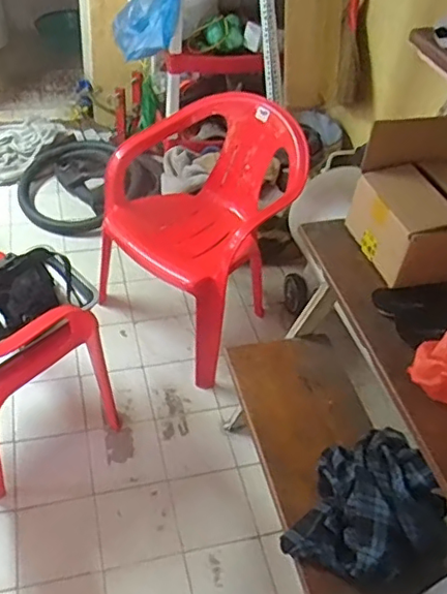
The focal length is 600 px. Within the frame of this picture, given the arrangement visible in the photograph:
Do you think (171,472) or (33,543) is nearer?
(33,543)

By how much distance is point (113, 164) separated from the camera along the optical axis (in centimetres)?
169.6

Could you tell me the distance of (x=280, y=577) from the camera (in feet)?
4.627

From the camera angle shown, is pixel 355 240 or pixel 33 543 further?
pixel 33 543

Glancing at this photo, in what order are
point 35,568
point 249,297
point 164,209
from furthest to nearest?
point 249,297 → point 164,209 → point 35,568

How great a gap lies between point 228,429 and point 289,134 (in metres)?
0.837

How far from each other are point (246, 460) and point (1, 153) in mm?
1593

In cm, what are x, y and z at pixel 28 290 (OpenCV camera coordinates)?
(-45.9, -1.5, 138.8)

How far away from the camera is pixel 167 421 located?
66.81 inches

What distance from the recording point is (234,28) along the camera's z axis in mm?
2077

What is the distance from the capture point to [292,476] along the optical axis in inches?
48.37

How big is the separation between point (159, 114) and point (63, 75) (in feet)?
1.932

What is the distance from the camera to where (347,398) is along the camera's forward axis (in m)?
1.357

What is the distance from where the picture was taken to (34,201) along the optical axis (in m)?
2.289

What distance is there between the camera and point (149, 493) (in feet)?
5.064

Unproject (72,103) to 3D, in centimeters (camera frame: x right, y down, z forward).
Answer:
(-63.9, -82.1, 250.1)

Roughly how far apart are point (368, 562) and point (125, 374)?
3.133 ft

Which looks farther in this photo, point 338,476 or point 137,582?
point 137,582

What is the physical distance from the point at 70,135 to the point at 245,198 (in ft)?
3.154

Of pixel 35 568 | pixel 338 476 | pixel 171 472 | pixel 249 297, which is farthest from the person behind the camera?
pixel 249 297

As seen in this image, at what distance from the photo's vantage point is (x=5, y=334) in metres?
1.349

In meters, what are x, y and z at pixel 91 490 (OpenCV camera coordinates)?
(-0.339, 0.496, 1.525)

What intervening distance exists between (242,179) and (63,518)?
1069 millimetres
